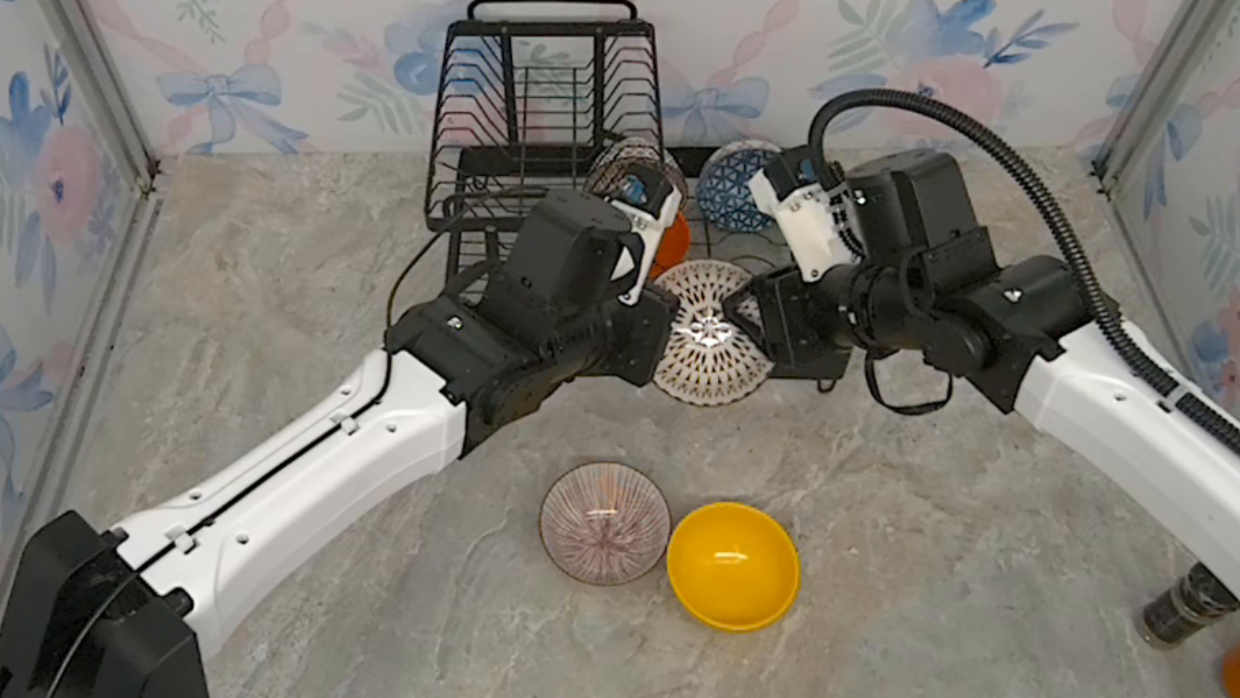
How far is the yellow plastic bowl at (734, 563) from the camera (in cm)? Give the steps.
Actual size ≈ 11.4 cm
Edge pixels: (667, 563), (800, 563)
Apparent size = 800 − 667 = 133 px
Focal length ≈ 1020 px
Distance = focal length × actual size / apparent size = 1020 × 11.4 / 133 = 87.4 cm
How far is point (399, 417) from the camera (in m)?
0.528
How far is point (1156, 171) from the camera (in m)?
1.198
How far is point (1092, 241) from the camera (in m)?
1.163
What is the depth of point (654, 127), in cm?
91.7
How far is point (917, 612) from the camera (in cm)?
89.2
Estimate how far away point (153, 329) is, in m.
1.080
